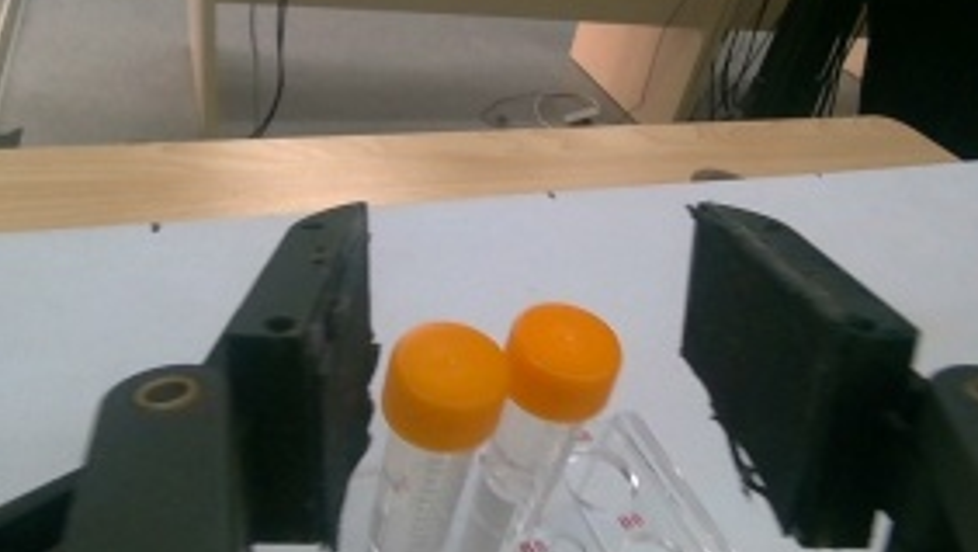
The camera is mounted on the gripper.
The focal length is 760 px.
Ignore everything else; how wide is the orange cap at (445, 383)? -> about 1.9 cm
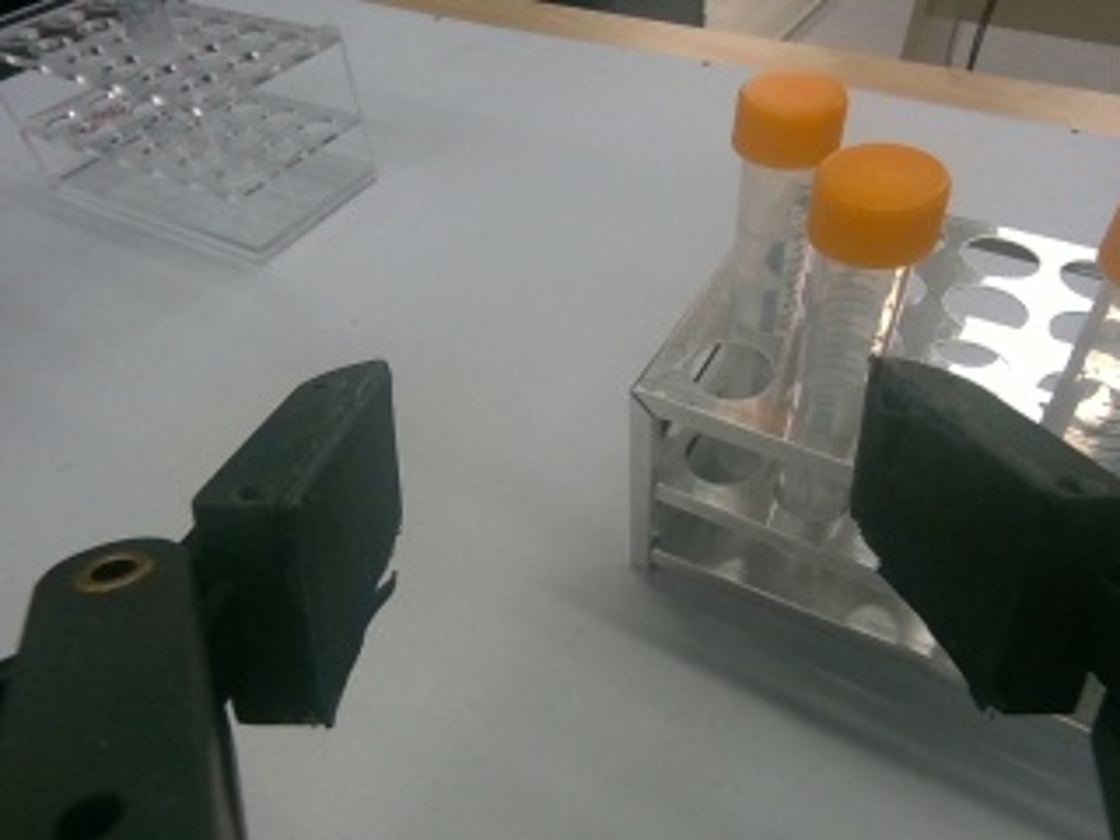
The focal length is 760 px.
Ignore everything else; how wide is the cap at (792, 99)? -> about 1.9 cm
